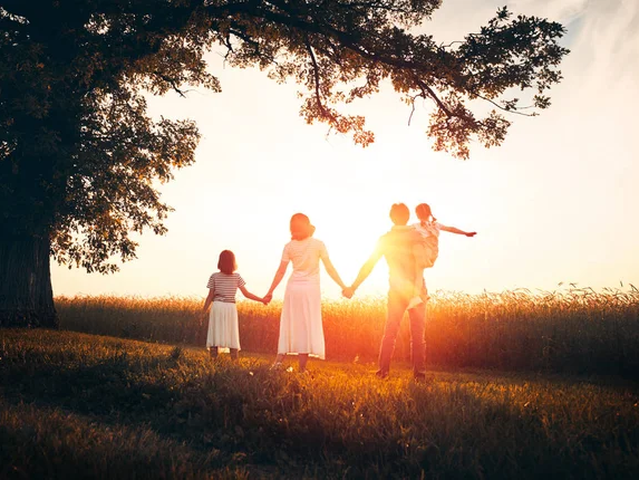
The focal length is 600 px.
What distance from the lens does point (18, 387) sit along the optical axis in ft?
35.0

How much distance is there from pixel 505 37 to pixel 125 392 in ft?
45.3

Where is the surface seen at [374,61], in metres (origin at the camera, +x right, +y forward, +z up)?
(1.78, 19.42, 5.78)

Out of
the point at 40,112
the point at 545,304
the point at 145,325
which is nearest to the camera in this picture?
the point at 40,112

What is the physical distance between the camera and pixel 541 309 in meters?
19.4

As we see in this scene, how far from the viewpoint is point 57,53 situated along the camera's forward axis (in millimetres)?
19025

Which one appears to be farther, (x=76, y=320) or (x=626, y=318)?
(x=76, y=320)

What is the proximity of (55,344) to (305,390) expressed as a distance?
27.7 feet

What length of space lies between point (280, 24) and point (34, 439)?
1554 centimetres

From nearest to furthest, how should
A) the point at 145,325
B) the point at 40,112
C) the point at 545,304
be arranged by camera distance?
the point at 40,112 → the point at 545,304 → the point at 145,325

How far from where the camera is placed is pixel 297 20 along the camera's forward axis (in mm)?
18179

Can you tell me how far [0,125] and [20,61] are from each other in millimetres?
1954

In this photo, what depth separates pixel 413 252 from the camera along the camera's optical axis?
11.5 meters

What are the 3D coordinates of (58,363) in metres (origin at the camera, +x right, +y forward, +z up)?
(-4.97, 11.43, -2.35)

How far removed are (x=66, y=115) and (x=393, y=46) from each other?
9.97 m

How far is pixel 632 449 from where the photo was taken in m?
6.15

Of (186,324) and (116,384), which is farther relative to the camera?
(186,324)

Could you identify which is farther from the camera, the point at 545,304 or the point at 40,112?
the point at 545,304

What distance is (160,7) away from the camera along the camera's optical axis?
18.0m

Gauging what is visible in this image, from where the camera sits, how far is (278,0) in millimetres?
18527

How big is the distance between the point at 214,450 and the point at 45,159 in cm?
1514

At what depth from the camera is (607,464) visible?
574cm

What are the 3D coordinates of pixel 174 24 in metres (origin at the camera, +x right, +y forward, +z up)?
(-4.45, 18.40, 6.62)
